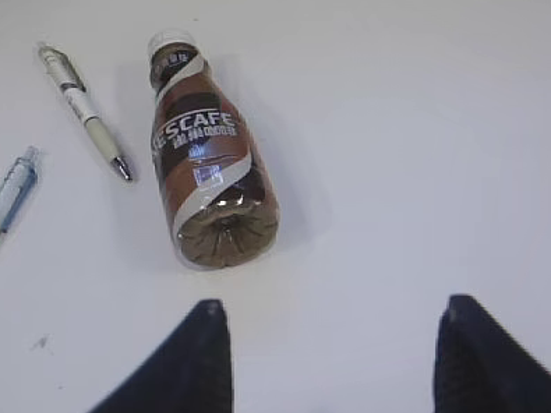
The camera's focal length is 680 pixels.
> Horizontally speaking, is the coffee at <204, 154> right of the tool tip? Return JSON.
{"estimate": false}
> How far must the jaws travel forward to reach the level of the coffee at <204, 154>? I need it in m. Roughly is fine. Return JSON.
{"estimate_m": 0.23}
